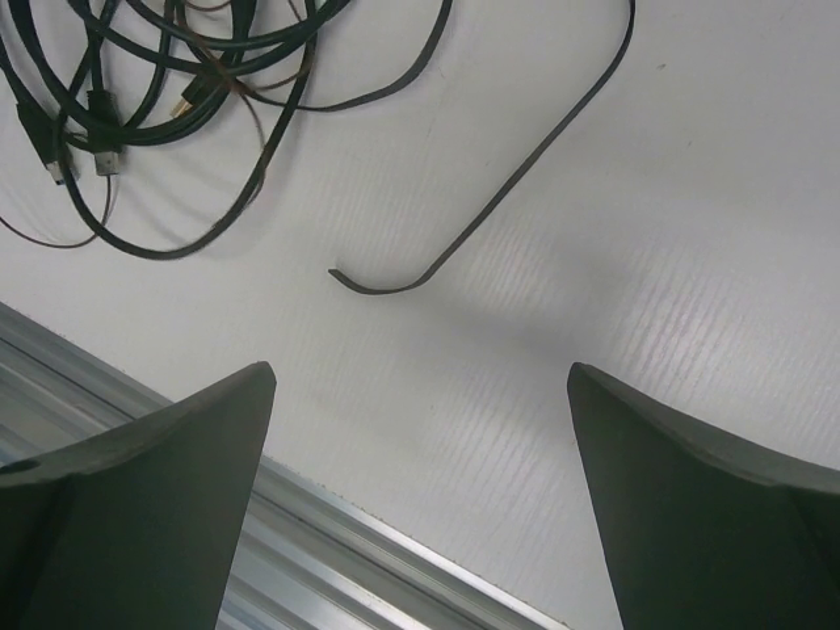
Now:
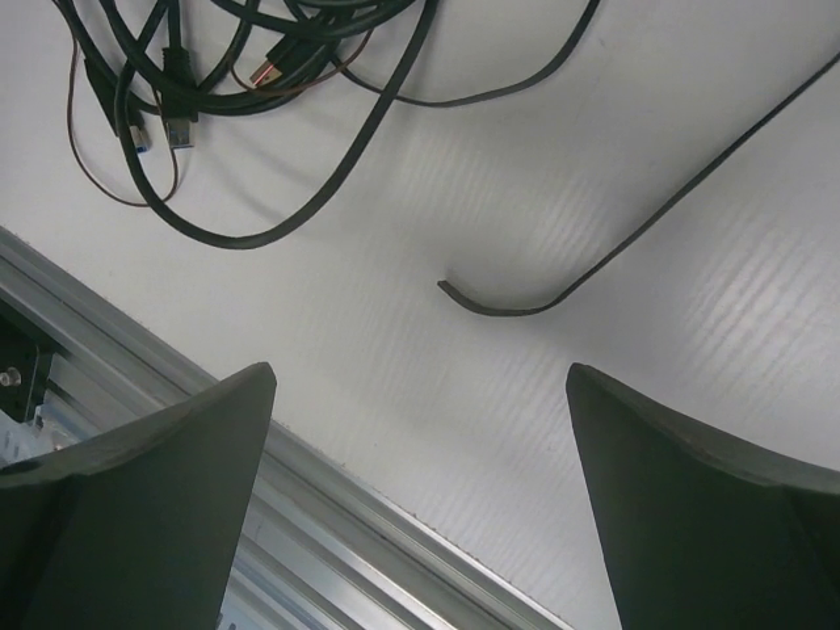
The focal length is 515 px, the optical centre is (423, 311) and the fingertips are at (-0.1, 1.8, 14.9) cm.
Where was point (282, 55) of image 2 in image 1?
[195, 92]
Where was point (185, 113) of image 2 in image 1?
[111, 146]
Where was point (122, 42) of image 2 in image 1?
[54, 91]
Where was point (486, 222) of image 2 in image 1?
[366, 217]
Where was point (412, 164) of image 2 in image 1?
[305, 173]
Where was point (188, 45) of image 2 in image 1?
[110, 89]
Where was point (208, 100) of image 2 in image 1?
[131, 134]
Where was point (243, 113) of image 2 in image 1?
[162, 142]
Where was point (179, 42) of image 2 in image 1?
[101, 86]
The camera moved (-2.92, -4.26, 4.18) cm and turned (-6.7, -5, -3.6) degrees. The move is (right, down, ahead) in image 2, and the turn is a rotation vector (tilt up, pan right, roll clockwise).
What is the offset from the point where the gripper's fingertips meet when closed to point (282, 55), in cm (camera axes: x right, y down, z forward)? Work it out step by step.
Same point in image 1: (195, 92)
Lens distortion: small
Without the rotation = (195, 92) rotated by (6.7, 5, 3.6) degrees = (251, 13)
Parallax in y = 13 - 55 = -42 px
Pixels from centre = 13 - 311 = -298 px
Depth = (focal length * move down - pixels from centre * move ahead) / parallax = (515 * (-4.26) - (-298) * 4.18) / (-42) = (-2193.9 - (-1245.64)) / (-42) = -948.26 / (-42) = 22.6 cm
Right of the camera = (x - centre x) * depth / focal length = (282 - 423) * 22.6 / 515 = -6.2 cm
Down from the camera = (y - centre y) * depth / focal length = (55 - 311) * 22.6 / 515 = -11.2 cm
Offset = (right, down, depth) - fingertips = (-6.2, -11.2, 22.6) - (-0.1, 1.8, 14.9) = (-6.1, -13.0, 7.7) cm
Would the fingertips close on that exact spot? no
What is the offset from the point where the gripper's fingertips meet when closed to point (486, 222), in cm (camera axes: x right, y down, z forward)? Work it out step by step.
Same point in image 1: (366, 217)
Lens distortion: small
Without the rotation = (366, 217) rotated by (6.7, 5, 3.6) degrees = (418, 152)
Parallax in y = 152 - 222 = -70 px
Pixels from centre = 152 - 311 = -159 px
Depth = (focal length * move down - pixels from centre * move ahead) / parallax = (515 * (-4.26) - (-159) * 4.18) / (-70) = (-2193.9 - (-664.62)) / (-70) = -1529.28 / (-70) = 21.8 cm
Right of the camera = (x - centre x) * depth / focal length = (486 - 423) * 21.8 / 515 = 2.7 cm
Down from the camera = (y - centre y) * depth / focal length = (222 - 311) * 21.8 / 515 = -3.8 cm
Offset = (right, down, depth) - fingertips = (2.7, -3.8, 21.8) - (-0.1, 1.8, 14.9) = (2.8, -5.6, 6.9) cm
Would the fingertips close on that exact spot? no
